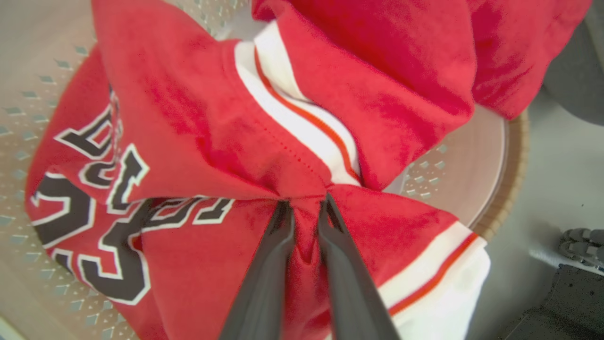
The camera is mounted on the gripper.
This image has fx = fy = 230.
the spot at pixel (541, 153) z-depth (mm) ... 339
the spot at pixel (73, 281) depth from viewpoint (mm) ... 136
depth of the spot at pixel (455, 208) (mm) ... 142
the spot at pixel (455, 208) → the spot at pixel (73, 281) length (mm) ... 244
